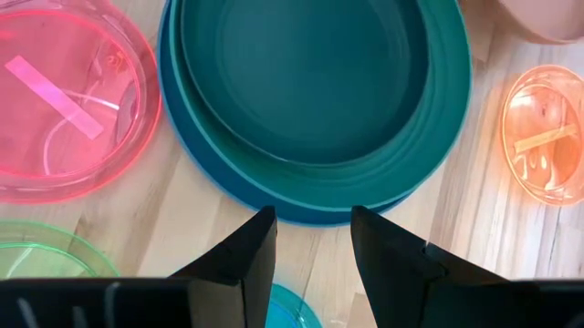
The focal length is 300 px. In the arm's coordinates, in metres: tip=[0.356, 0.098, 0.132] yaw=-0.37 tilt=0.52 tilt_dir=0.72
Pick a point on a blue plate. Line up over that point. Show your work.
Blue plate: at (244, 191)
Where the gripper would land: (259, 203)
Error right in the image: about -0.015 m
Error up in the image: about 0.010 m
Image right, in the arm's axes = (cos(yaw), sin(yaw)) = (cos(-0.37), sin(-0.37)) = (0.932, -0.362)
Image up, in the arm's axes = (-sin(yaw), cos(yaw)) = (0.362, 0.932)
Move = error right * image right + error up * image up = -0.015 * (0.932, -0.362) + 0.010 * (0.362, 0.932) = (-0.010, 0.015) m
Target = tip + move = (0.356, 0.098) + (-0.010, 0.015) = (0.346, 0.113) m
Length of the move = sqrt((-0.010)^2 + 0.015^2) = 0.018 m
Lined up already (within 0.02 m)? 0.018 < 0.02, so yes
